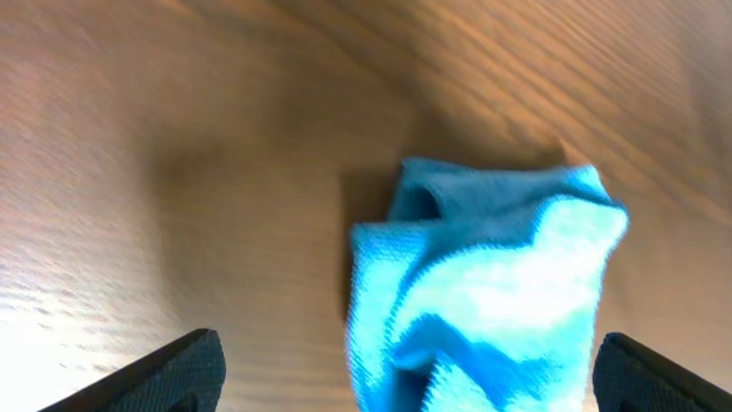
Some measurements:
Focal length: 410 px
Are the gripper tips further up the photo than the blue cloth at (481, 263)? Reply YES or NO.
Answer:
NO.
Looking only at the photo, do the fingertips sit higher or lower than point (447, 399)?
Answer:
Higher.
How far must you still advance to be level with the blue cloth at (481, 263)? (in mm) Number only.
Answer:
75
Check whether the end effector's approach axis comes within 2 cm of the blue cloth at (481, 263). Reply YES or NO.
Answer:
NO.
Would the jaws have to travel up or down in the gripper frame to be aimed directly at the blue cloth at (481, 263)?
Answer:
down
